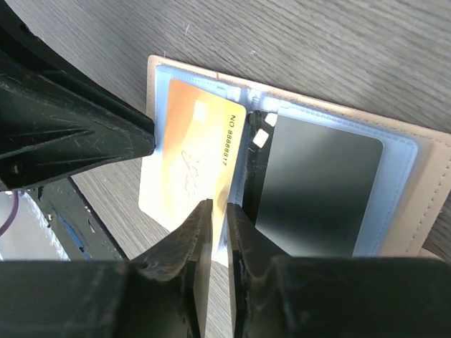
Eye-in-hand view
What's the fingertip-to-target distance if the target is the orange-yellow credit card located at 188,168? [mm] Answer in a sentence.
The straight-line distance between the gripper tips and the orange-yellow credit card located at 188,168 is 33 millimetres.
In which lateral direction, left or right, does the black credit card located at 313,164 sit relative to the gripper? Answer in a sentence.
Aligning the TCP with the black credit card located at 313,164 requires a shift to the right.
